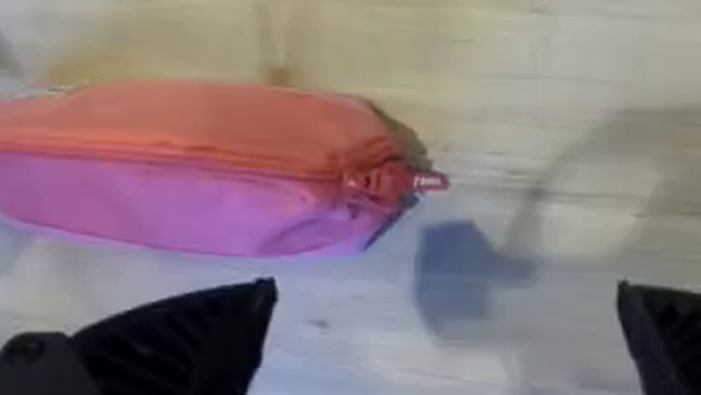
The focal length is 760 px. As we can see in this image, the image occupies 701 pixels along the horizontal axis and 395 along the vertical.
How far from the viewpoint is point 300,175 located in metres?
0.316

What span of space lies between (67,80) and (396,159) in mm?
204

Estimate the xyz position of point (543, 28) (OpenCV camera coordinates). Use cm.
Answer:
(9.4, -8.2, 36.4)

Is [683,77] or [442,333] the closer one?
[683,77]

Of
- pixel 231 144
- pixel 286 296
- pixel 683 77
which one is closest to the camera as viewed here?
pixel 231 144

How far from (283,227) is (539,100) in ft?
0.452

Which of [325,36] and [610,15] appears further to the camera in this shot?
[325,36]

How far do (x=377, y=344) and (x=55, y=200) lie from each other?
0.167m

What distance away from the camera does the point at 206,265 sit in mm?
417

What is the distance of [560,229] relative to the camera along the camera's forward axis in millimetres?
363

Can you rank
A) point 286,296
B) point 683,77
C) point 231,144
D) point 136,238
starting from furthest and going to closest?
point 286,296 → point 136,238 → point 683,77 → point 231,144

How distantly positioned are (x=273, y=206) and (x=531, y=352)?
0.148 meters

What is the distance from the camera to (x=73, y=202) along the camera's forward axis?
14.25 inches

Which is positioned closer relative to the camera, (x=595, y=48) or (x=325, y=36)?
(x=595, y=48)

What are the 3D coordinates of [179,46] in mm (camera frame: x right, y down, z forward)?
(-89, -79, 421)

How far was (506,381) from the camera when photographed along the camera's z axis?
372mm

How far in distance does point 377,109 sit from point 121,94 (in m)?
0.120

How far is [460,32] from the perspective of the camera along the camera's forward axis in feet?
1.233

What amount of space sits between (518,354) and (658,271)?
79 mm

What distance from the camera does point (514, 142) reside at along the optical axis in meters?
0.369

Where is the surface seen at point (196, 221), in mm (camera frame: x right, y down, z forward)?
(-68, 11, 351)

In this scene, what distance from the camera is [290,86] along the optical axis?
1.321 feet

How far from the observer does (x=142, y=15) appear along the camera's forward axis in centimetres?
42.7
